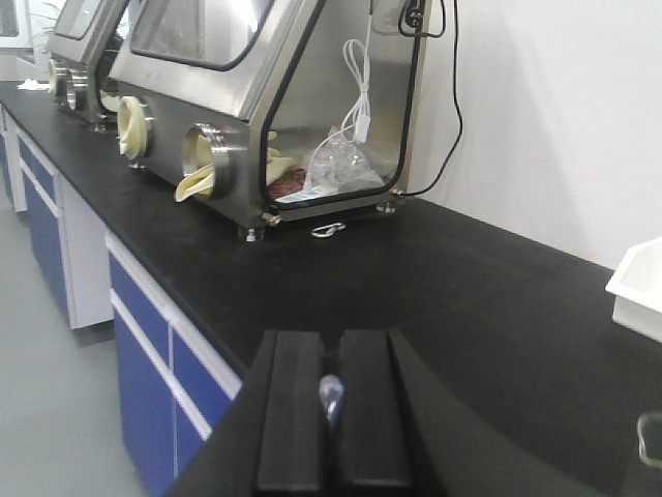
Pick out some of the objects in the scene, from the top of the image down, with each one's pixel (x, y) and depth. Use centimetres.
- stainless steel glovebox: [85, 41], 166.9 cm
- stainless steel glovebox: [262, 113], 86.1 cm
- white power cable: [359, 117], 104.7 cm
- clear plastic bag: [338, 166], 106.6 cm
- blue cabinet: [67, 237], 173.0 cm
- white plastic tray: [636, 283], 75.3 cm
- blue cabinet: [175, 387], 89.8 cm

